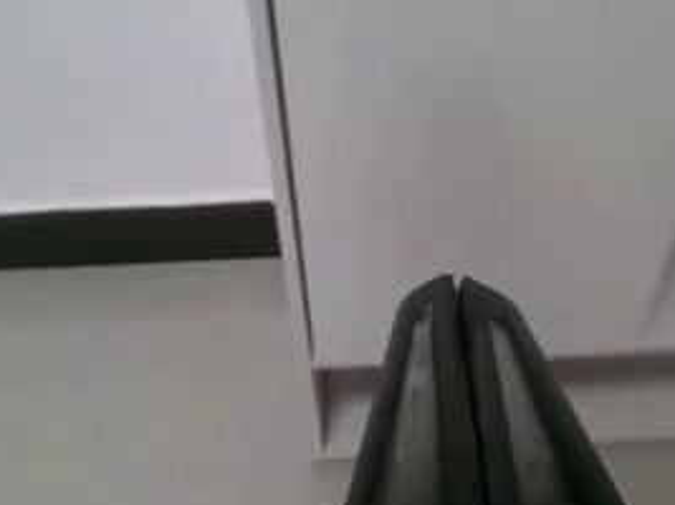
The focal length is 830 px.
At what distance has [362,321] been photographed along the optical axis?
51.0 cm

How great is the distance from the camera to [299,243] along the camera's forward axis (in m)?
0.466

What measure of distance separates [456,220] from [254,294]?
31.8 cm

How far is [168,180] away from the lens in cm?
71.7

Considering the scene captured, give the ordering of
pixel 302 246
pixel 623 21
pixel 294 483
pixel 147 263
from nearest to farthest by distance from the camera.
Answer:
pixel 623 21 → pixel 302 246 → pixel 294 483 → pixel 147 263

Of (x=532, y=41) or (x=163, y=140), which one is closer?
(x=532, y=41)

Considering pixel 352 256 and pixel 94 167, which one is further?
pixel 94 167

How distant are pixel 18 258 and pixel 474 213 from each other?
463 mm

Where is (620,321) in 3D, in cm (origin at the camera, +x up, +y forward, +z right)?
(-4.4, 52.3, 18.1)

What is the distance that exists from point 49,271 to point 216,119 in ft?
0.717

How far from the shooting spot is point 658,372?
2.151 feet

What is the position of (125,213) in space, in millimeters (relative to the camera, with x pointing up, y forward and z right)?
(32, 730, -182)

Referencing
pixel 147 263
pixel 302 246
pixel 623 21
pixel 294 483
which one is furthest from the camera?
pixel 147 263

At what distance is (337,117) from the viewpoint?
16.12 inches

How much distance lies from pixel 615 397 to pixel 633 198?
0.248 metres

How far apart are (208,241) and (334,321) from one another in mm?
270

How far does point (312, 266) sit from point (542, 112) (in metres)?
0.152

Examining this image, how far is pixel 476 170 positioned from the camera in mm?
435

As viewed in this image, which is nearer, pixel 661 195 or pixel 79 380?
pixel 661 195

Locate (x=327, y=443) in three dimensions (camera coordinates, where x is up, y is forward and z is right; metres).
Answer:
(-0.144, 0.618, -0.008)

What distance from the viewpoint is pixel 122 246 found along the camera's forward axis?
750mm

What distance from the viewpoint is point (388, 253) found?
471 millimetres

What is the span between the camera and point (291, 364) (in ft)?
2.257
